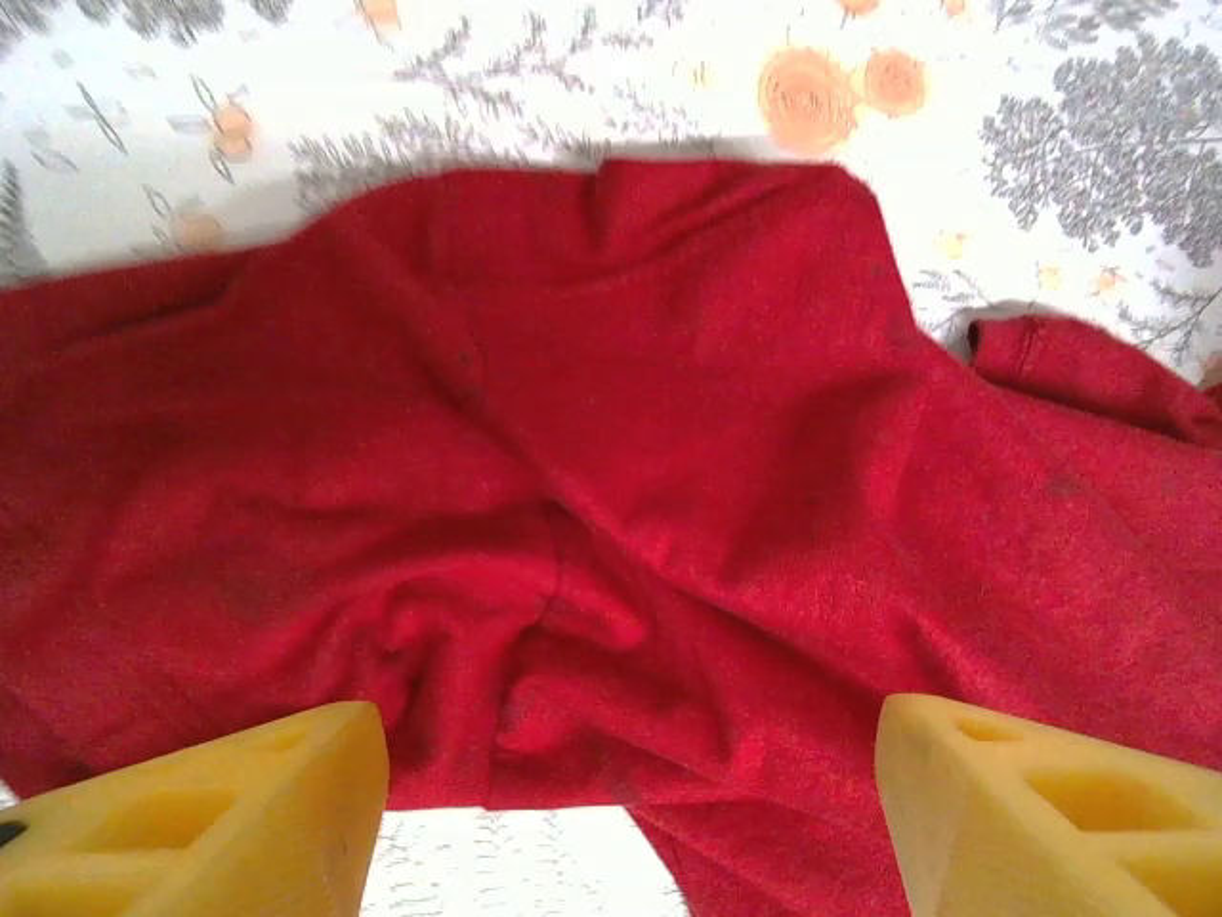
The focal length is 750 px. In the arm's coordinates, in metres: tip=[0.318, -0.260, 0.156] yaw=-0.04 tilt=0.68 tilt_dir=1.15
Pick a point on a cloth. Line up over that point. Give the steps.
Cloth: at (600, 472)
Going straight down, the gripper lands at: (506, 654)
Gap right in the image: about 0.024 m
Gap up in the image: about 0.051 m
Image right, in the arm's axes = (cos(yaw), sin(yaw)) = (cos(-0.04), sin(-0.04)) = (0.999, -0.040)
Image up, in the arm's axes = (-sin(yaw), cos(yaw)) = (0.040, 0.999)
Move = gap right * image right + gap up * image up = 0.024 * (0.999, -0.040) + 0.051 * (0.040, 0.999) = (0.026, 0.050) m
Target = tip + move = (0.318, -0.260) + (0.026, 0.050) = (0.344, -0.210) m
Length of the move = sqrt(0.026^2 + 0.050^2) = 0.056 m
Lined up to begin with (within 0.02 m)? 0.056 >= 0.02, so no
